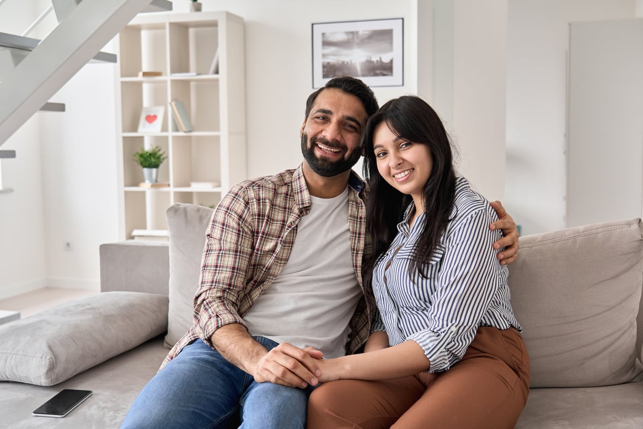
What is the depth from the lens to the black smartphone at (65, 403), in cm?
157.5
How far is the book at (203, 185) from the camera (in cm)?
446.1
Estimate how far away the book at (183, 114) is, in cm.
442.2
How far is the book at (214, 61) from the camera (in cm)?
435.2
